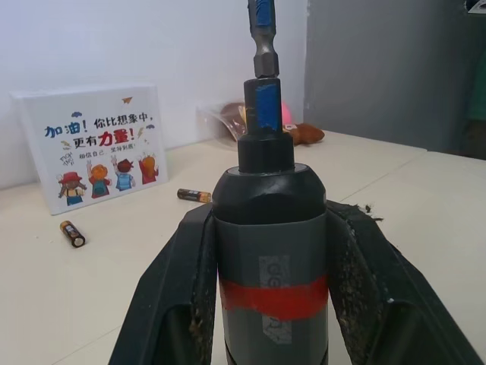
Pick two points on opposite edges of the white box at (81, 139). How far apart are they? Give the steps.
Physical size ≈ 17.0 cm
Opposite edges: (32, 155), (159, 116)
Apparent size = √((159 - 32)² + (155 - 116)²) = 133 px
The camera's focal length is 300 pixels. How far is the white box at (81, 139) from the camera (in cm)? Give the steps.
Depth = focal length × physical size / apparent size = 300 × 17.0 / 133 = 38.3 cm
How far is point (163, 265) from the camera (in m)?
0.069
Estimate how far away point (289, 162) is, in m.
0.086
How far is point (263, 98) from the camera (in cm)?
8.3
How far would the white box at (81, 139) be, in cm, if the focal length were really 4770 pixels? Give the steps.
Depth = focal length × physical size / apparent size = 4770 × 17.0 / 133 = 609.7 cm
